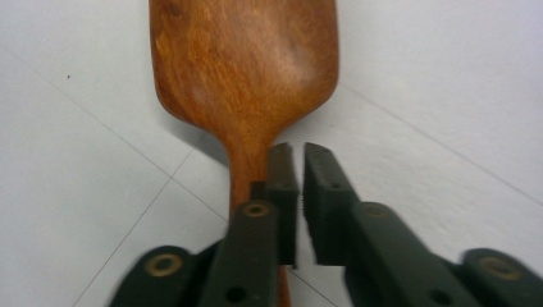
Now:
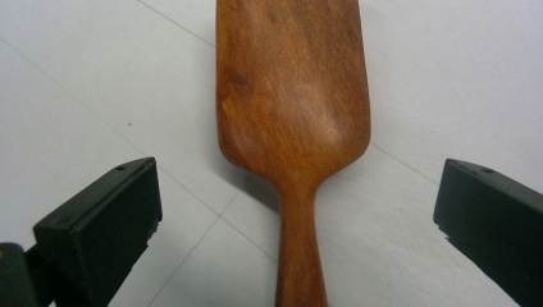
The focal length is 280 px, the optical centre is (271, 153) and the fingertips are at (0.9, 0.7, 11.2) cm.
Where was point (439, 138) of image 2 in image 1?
[431, 79]
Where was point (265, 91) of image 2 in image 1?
[203, 22]
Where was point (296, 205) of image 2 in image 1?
[245, 161]
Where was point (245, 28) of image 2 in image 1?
out of view
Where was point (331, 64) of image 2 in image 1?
out of view
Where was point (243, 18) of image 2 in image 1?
out of view
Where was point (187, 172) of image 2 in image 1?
[134, 129]
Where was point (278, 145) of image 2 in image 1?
[221, 89]
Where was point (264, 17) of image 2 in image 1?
out of view
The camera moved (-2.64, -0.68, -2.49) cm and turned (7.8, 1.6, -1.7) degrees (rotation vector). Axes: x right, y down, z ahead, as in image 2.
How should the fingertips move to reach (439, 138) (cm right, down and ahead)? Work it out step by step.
Match in image 1: (431, 79)
Lens distortion: small
Without the rotation = (431, 79) rotated by (-7.8, -1.6, 1.7) degrees = (418, 124)
Shift in x = 418 - 439 = -21 px
Pixels from centre = 418 - 271 = 147 px
Depth = (focal length * move right - pixels from centre * move ahead) / shift = (280 * (-2.64) - 147 * (-2.49)) / (-21) = (-739.2 - (-366.03)) / (-21) = -373.17 / (-21) = 17.8 cm
Right of the camera ≈ 10.9 cm
Down from the camera ≈ -0.9 cm
From the fingertips = (right, down, depth) - fingertips = (10.9, -0.9, 17.8) - (0.9, 0.7, 11.2) = (10.0, -1.6, 6.6) cm
Is that point where the fingertips would close? no
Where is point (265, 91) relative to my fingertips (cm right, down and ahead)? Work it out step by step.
Match in image 1: (203, 22)
Lens distortion: small
Without the rotation = (203, 22) rotated by (-7.8, -1.6, 1.7) degrees = (202, 63)
Shift in x = 202 - 265 = -63 px
Pixels from centre = 202 - 271 = -69 px
Depth = (focal length * move right - pixels from centre * move ahead) / shift = (280 * (-2.64) - (-69) * (-2.49)) / (-63) = (-739.2 - 171.81) / (-63) = -911.01 / (-63) = 14.5 cm
Right of the camera = (x - centre x) * depth / focal length = (265 - 271) * 14.5 / 280 = -0.3 cm
Down from the camera = (y - centre y) * depth / focal length = (91 - 153) * 14.5 / 280 = -3.2 cm
From the fingertips = (right, down, depth) - fingertips = (-0.3, -3.2, 14.5) - (0.9, 0.7, 11.2) = (-1.2, -3.9, 3.3) cm
Is that point where the fingertips would close? no
